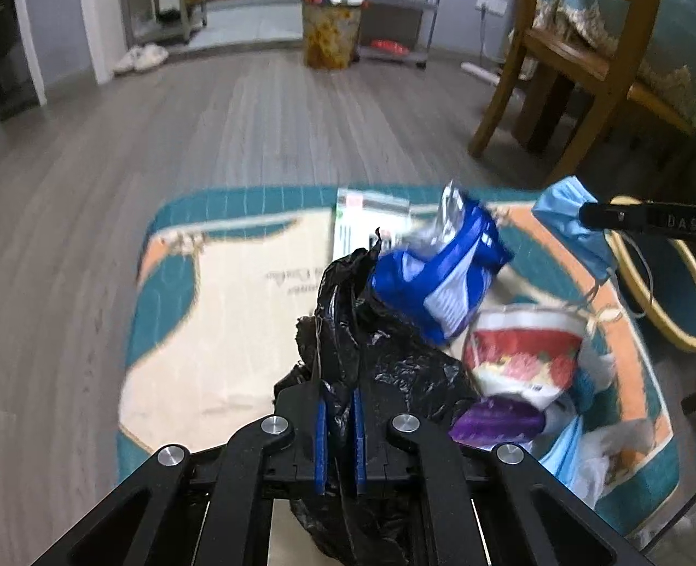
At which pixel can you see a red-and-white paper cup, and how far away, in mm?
(527, 358), 215 mm

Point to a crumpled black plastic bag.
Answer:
(385, 369)

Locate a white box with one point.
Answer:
(369, 221)

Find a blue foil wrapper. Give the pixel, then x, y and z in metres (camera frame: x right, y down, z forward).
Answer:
(445, 271), at (0.066, -0.008, 0.220)

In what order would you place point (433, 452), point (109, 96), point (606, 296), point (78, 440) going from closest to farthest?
point (433, 452) → point (606, 296) → point (78, 440) → point (109, 96)

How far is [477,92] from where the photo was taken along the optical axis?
1.17 meters

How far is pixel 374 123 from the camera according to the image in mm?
889

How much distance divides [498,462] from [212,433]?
19.4 cm

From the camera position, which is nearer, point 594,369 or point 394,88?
point 594,369

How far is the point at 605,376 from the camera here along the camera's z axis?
0.23 meters

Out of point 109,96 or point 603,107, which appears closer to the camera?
point 603,107

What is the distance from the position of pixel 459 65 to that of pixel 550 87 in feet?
2.71

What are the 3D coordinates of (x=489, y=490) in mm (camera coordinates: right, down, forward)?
(33, 49, 63)

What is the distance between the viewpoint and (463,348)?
10.17 inches

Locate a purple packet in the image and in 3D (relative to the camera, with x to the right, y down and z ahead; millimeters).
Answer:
[497,421], at (101, 94, 198)

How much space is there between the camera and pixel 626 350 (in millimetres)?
262

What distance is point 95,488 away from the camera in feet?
1.02

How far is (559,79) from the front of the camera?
0.70 metres

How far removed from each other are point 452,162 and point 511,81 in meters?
0.27

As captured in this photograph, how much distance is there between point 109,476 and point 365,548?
45.9cm

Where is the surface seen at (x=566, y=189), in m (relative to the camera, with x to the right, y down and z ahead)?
(0.169, -0.071, 0.214)

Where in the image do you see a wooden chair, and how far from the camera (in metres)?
(587,52), 0.503 metres

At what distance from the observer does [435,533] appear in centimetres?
4.6
